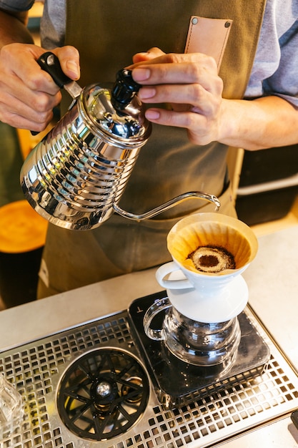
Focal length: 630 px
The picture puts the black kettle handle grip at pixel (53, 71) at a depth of seventy-five centimetres.
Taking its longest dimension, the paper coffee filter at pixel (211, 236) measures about twelve centimetres.
